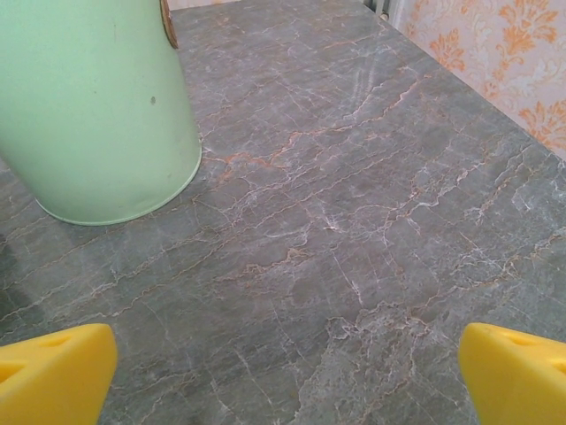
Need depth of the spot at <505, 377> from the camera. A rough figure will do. 8 cm
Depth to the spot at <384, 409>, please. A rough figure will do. 14 cm
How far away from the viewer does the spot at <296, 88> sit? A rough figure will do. 28 cm
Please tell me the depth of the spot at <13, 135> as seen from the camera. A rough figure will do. 15 cm
